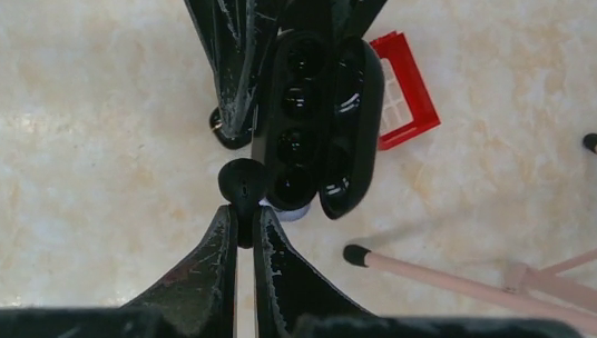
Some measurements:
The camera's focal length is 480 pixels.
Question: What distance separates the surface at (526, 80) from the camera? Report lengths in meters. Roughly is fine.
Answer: The image puts the surface at (526, 80) at a depth of 0.54 m.

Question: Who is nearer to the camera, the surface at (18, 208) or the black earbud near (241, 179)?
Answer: Looking at the surface at (18, 208) and the black earbud near (241, 179), what sits nearer the lens is the black earbud near (241, 179).

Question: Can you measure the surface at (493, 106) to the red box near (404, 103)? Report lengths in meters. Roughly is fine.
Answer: A straight line from the surface at (493, 106) to the red box near (404, 103) would be 0.10 m long.

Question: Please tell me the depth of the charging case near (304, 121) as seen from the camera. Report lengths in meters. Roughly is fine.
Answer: Seen from the camera, the charging case near (304, 121) lies at a depth of 0.17 m.

